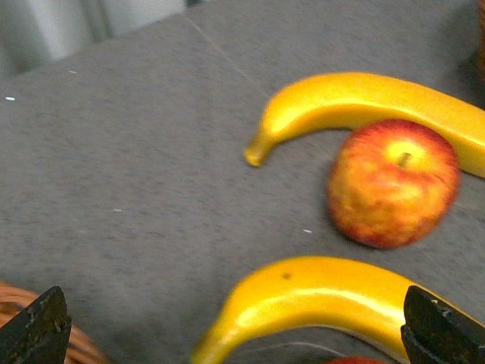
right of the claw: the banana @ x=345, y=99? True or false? True.
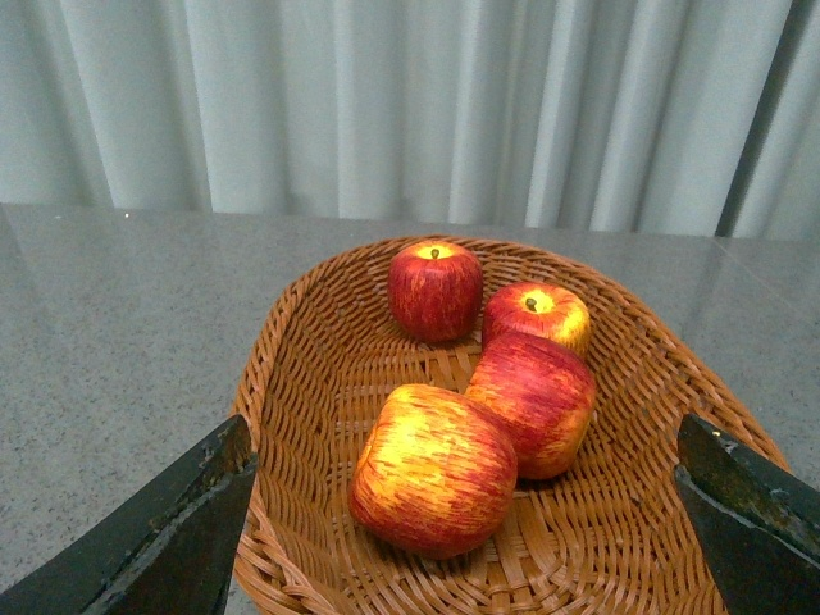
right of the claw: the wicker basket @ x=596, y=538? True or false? True.
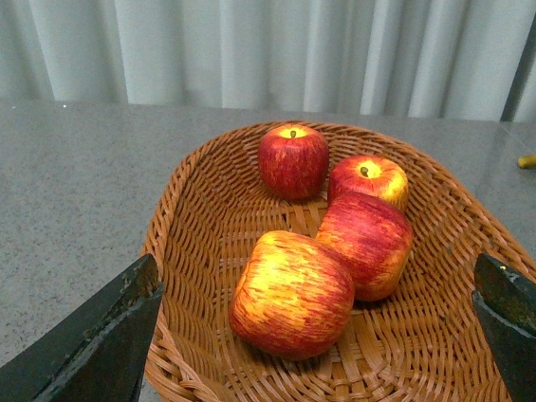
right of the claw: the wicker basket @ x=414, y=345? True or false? True.
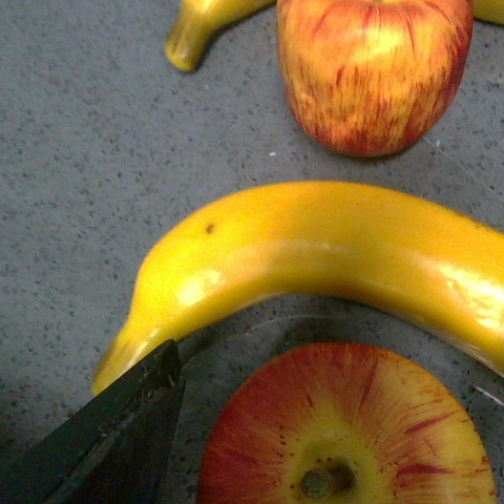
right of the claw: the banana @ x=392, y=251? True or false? True.
